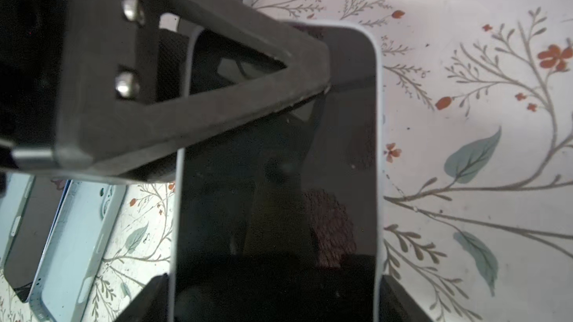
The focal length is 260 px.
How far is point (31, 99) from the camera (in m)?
0.06
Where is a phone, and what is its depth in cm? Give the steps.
Pixel: (274, 248)
Edges: (178, 200), (379, 202)
Apparent span = sqrt((379 - 178)^2 + (202 - 200)^2) = 201 px
Physical span: about 6.9 cm
Distance = focal length * physical span / apparent span = 260 * 6.9 / 201 = 8.9 cm
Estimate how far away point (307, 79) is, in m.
0.09
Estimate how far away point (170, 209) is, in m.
0.21
